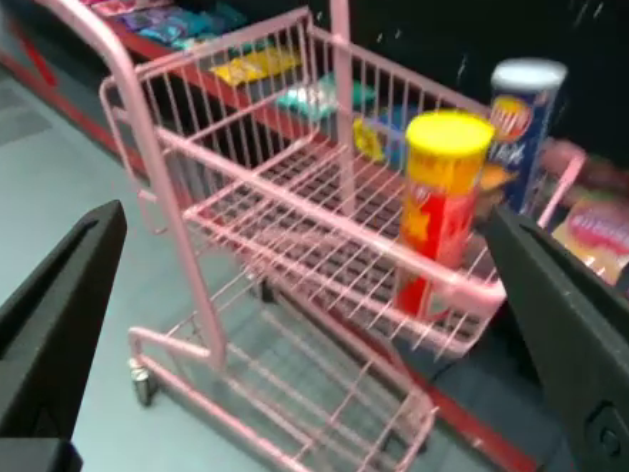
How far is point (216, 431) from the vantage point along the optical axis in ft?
3.23

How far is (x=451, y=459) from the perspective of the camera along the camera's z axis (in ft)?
3.29

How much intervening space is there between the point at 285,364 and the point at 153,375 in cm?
30.3

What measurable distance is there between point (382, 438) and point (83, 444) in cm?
62.6

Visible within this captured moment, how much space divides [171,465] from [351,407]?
1.314 feet

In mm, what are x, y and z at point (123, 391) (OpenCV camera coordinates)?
(-436, 356, 1018)

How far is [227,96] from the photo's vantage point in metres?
1.09

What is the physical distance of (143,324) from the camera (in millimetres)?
1132

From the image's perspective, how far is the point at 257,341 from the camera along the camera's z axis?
1120mm

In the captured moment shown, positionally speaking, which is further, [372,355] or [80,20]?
[372,355]

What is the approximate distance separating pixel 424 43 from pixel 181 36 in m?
0.62

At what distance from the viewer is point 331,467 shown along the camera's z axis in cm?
93.3

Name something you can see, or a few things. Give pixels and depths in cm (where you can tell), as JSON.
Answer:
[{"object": "cart", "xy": [244, 190]}, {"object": "red can", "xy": [442, 190], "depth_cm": 41.4}]

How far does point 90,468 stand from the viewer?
2.956 ft

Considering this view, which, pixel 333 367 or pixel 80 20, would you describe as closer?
pixel 80 20

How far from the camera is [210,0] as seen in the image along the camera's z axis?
1.39 metres

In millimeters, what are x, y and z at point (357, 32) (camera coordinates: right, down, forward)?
(101, -492, 1134)
